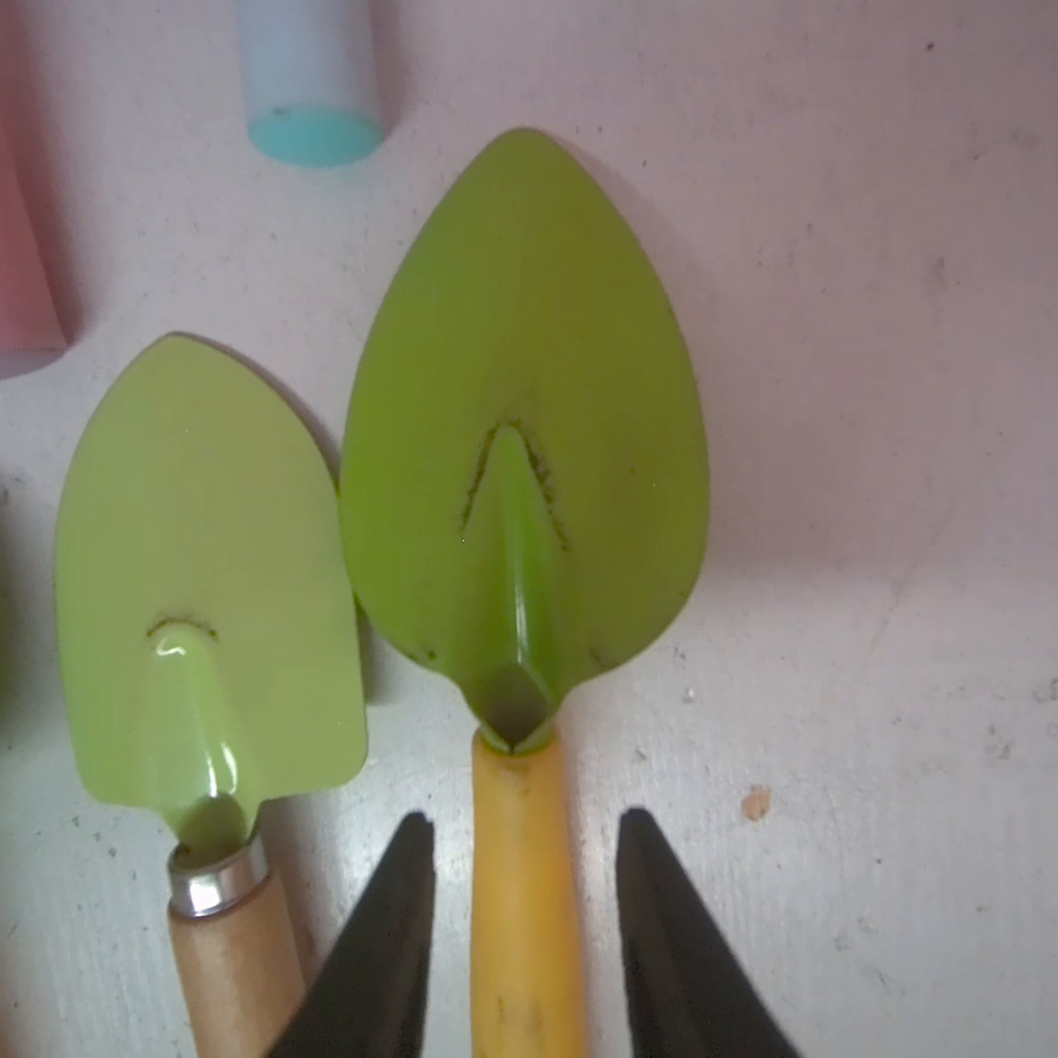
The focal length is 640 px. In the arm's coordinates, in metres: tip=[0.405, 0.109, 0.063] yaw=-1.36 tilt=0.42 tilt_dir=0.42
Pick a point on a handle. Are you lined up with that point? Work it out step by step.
Handle: at (524, 904)
Where the gripper would land: (536, 771)
Error right in the image: about -0.003 m
Error up in the image: about -0.026 m
Image right, in the arm's axes = (cos(yaw), sin(yaw)) = (cos(-1.36), sin(-1.36)) = (0.209, -0.978)
Image up, in the arm's axes = (-sin(yaw), cos(yaw)) = (0.978, 0.209)
Move = error right * image right + error up * image up = -0.003 * (0.209, -0.978) + (-0.026) * (0.978, 0.209) = (-0.026, -0.002) m
Goal = tip + move = (0.405, 0.109) + (-0.026, -0.002) = (0.379, 0.107) m
Length of the move = sqrt((-0.026)^2 + (-0.002)^2) = 0.026 m
Lined up (within 0.02 m)? 0.026 >= 0.02, so no
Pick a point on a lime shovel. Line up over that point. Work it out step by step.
Lime shovel: at (524, 448)
Where the gripper would land: (536, 771)
Error right in the image: about -0.003 m
Error up in the image: about 0.056 m
Image right, in the arm's axes = (cos(yaw), sin(yaw)) = (cos(-1.36), sin(-1.36)) = (0.209, -0.978)
Image up, in the arm's axes = (-sin(yaw), cos(yaw)) = (0.978, 0.209)
Move = error right * image right + error up * image up = -0.003 * (0.209, -0.978) + 0.056 * (0.978, 0.209) = (0.054, 0.015) m
Goal = tip + move = (0.405, 0.109) + (0.054, 0.015) = (0.459, 0.124) m
Length of the move = sqrt(0.054^2 + 0.015^2) = 0.056 m
Lined up before the move (within 0.02 m)? 0.056 >= 0.02, so no
